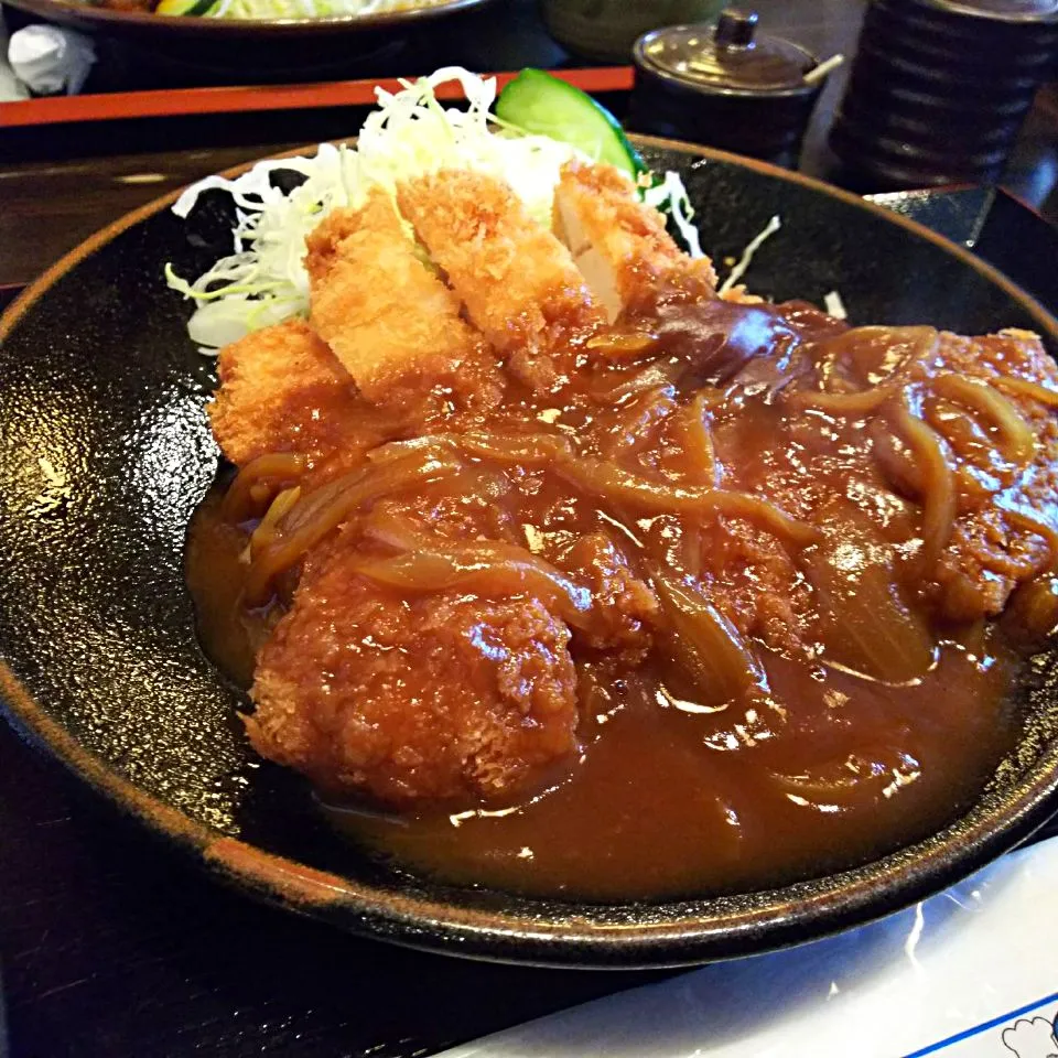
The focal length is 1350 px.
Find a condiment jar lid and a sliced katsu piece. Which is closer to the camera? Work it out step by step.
Condiment jar lid: pixel (725, 56), depth ≈ 49.5 cm
Sliced katsu piece: pixel (414, 690), depth ≈ 29.9 cm
Compare the depths: 29.9 < 49.5
Answer: sliced katsu piece
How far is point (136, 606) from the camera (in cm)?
33.9
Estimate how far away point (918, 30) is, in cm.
51.4
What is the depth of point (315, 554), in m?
0.318
